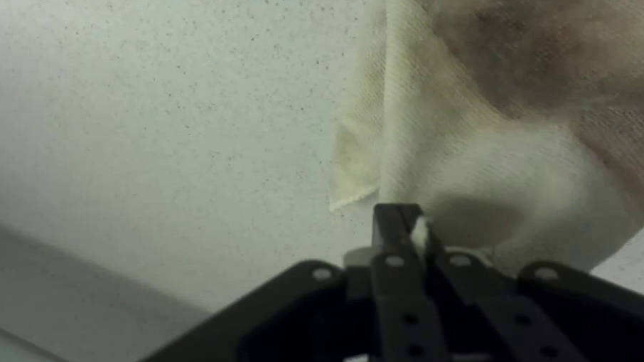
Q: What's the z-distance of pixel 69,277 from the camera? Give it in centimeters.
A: 66.8 cm.
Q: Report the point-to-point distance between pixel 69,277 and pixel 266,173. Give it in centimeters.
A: It comes to 41.1 cm.
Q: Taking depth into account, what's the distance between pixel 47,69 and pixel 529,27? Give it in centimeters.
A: My estimate is 37.5 cm.
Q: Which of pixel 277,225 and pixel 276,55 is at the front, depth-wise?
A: Pixel 276,55, by the look of it.
